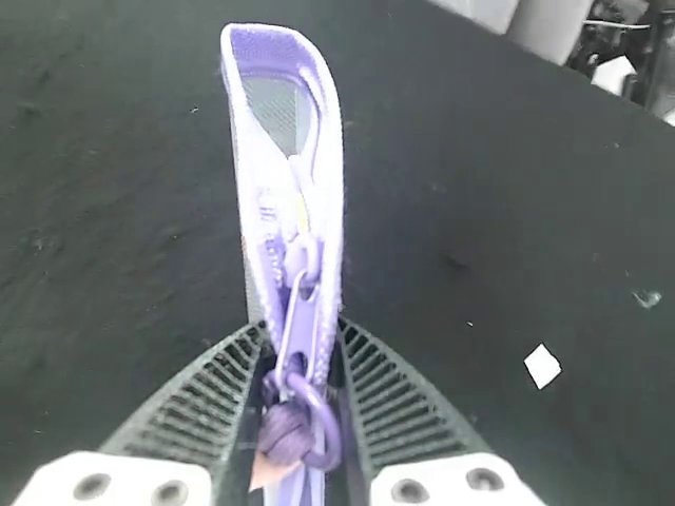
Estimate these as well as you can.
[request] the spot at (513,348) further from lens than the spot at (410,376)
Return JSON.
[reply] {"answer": true}
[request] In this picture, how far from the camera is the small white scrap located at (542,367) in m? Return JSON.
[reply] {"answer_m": 0.346}
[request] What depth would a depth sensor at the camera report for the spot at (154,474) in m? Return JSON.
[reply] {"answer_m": 0.075}
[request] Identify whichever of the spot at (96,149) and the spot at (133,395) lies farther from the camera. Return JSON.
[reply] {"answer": "spot at (96,149)"}
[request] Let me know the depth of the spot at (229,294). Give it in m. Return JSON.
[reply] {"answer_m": 0.336}
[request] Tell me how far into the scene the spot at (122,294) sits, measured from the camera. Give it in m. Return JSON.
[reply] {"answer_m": 0.328}
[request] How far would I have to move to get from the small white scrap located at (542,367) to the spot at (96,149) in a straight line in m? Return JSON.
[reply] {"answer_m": 0.365}
